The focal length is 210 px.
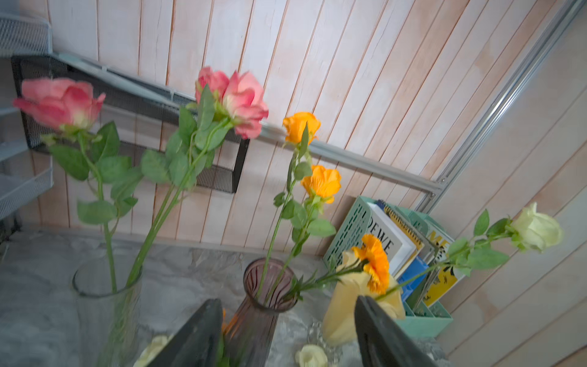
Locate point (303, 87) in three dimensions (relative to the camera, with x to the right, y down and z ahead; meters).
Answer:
(0.039, -0.236, 0.519)

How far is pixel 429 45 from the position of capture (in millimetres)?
533

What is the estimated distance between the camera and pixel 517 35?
56.3 centimetres

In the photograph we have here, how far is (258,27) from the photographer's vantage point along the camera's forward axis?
442mm

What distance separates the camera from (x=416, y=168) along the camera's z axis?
28.13 inches

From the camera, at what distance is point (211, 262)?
1.899 ft

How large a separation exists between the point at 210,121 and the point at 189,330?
26.8 centimetres

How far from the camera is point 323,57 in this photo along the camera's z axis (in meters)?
0.497

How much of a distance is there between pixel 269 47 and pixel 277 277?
45.5cm

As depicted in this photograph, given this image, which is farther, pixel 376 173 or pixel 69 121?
pixel 376 173

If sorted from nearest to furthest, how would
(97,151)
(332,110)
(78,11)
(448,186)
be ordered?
(97,151)
(78,11)
(332,110)
(448,186)

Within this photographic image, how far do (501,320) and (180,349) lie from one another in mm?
833

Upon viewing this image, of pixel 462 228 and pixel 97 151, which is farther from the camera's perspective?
pixel 462 228

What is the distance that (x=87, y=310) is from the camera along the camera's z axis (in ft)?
0.826

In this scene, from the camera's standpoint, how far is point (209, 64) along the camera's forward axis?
452 mm

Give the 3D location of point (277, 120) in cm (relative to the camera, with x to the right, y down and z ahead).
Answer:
(-2.9, -16.5, 54.3)

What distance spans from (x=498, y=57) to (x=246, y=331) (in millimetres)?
909
